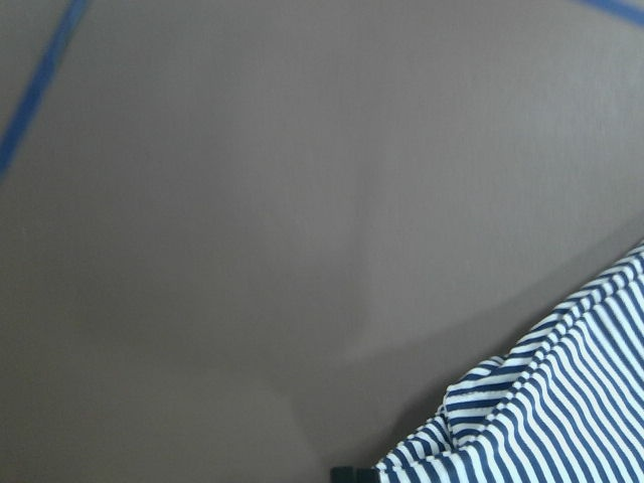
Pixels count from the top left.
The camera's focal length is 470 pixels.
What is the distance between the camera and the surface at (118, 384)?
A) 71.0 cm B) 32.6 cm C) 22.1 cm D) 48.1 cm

C)

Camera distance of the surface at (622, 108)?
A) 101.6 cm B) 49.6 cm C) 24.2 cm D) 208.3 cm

C)

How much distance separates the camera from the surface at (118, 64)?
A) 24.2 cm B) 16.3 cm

A)

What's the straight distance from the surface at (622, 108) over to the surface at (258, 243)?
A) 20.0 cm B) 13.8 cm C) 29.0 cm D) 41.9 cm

A)

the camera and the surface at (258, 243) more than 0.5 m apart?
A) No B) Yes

A)

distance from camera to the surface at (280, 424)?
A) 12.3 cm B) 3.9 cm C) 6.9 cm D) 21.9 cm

D)

